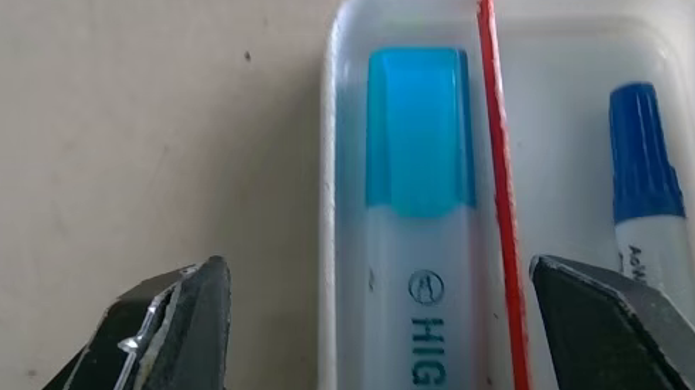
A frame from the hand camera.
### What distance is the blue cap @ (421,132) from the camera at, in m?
Roughly 0.120m.

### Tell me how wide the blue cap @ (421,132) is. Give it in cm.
Looks like 2.2cm.

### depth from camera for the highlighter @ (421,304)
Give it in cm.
11.2cm from the camera.

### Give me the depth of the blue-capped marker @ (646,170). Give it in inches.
The depth is 4.5in.

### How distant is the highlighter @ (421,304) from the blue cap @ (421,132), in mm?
Just about 37mm.

